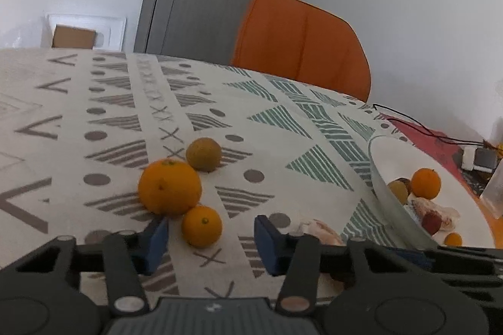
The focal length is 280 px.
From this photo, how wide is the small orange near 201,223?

1 inch

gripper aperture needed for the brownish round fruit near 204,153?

1 inch

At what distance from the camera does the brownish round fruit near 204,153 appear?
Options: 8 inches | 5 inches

8 inches

